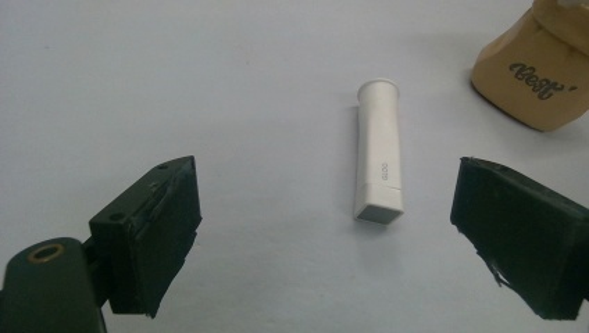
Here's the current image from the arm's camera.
1. Based on this photo, what's the distance between the smooth white plastic tube near (379, 197) and the tan cup near (531, 72)?
(A) 2.9 inches (B) 6.0 inches
(B)
2. Teleop here, how wide is the smooth white plastic tube near (379, 197) so I can set the jaws?
(A) 0.8 inches (B) 0.4 inches (C) 1.7 inches (D) 3.6 inches
(A)
3. Seen from the camera, which is farther off, the tan cup near (531, 72) or the smooth white plastic tube near (379, 197)?
(A) the smooth white plastic tube (B) the tan cup
(B)
